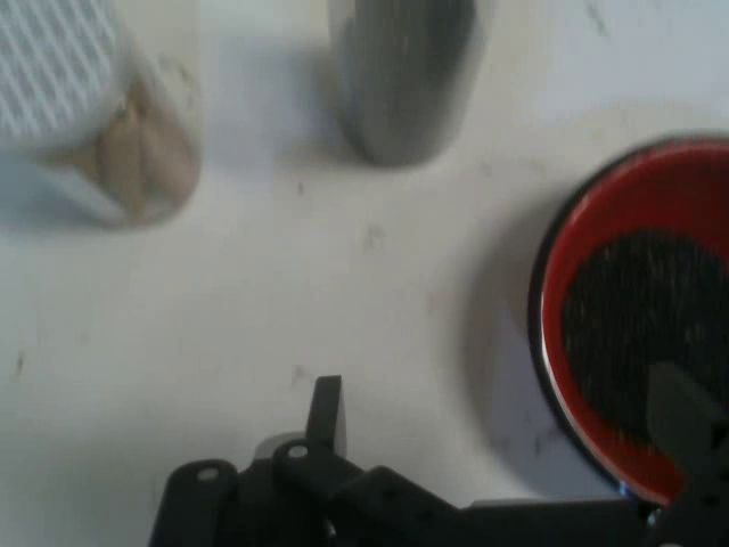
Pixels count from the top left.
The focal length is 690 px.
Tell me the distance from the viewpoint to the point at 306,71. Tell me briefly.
Around 0.351 m.
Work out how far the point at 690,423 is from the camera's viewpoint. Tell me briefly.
Around 0.146 m.
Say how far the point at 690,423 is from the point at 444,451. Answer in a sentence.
The distance is about 0.183 m.
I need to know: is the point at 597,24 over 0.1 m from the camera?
yep
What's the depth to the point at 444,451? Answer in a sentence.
Its depth is about 0.319 m.
